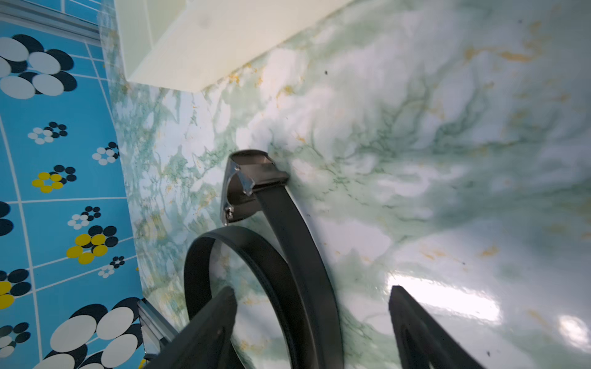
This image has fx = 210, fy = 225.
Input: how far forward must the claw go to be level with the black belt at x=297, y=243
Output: 6.1 cm
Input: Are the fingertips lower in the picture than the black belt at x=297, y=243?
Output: yes
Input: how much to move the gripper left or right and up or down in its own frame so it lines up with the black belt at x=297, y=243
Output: left 0.7 cm / down 2.4 cm
